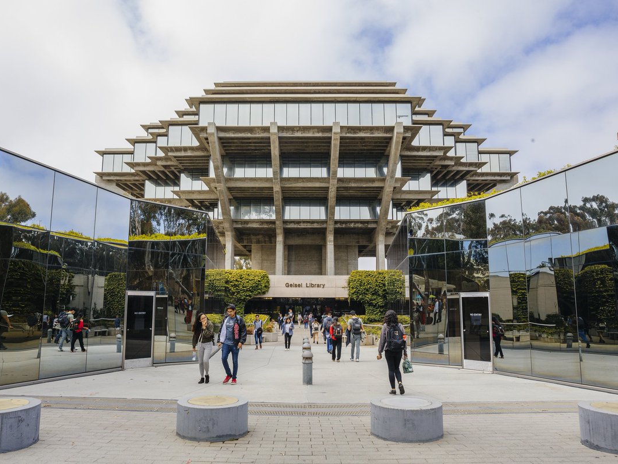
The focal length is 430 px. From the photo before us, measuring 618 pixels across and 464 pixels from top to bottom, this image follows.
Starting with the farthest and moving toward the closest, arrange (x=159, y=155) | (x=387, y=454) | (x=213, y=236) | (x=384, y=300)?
(x=159, y=155)
(x=384, y=300)
(x=213, y=236)
(x=387, y=454)

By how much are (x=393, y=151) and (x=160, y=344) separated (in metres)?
31.3

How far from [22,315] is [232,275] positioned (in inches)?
1283

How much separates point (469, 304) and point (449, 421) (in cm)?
737

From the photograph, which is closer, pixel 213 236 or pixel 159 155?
pixel 213 236

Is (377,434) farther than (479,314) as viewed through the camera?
No

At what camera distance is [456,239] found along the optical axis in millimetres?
14045

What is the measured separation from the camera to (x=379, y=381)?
1086 cm

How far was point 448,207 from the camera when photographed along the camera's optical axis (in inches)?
574

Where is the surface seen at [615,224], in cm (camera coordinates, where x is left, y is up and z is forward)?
(-661, 16, 951)

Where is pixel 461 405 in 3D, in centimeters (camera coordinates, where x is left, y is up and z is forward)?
(-280, -318, 802)

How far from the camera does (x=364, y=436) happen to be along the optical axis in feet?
19.6

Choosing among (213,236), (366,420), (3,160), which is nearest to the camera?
(366,420)

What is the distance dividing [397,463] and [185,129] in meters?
44.2

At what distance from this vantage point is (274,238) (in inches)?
2001

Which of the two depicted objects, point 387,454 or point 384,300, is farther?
point 384,300

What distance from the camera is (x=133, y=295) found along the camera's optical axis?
13.0 metres

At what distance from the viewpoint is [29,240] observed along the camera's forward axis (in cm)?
992

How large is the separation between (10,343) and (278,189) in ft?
109

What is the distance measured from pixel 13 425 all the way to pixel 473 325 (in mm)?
12040

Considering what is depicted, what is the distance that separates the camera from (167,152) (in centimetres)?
4353

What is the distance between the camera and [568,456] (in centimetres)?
523

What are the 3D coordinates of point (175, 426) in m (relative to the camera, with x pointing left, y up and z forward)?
(1.95, -2.85, 6.30)
